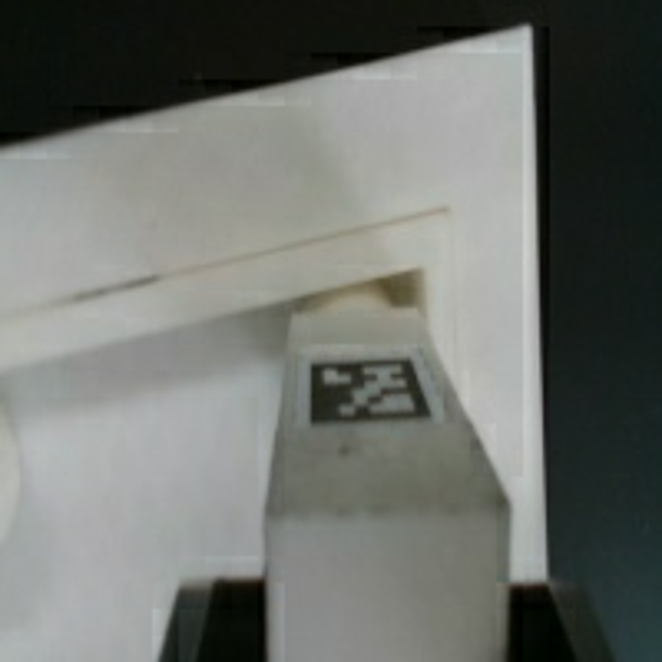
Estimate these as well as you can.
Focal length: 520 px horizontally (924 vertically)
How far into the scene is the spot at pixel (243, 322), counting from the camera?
Somewhere near 15.1 centimeters.
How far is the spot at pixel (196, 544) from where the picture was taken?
It's about 16.1 centimeters away.
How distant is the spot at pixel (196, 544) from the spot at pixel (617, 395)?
Roughly 13.1 centimeters in a straight line.
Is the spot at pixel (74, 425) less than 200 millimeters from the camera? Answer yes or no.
yes
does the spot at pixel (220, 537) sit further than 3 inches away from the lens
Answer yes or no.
yes
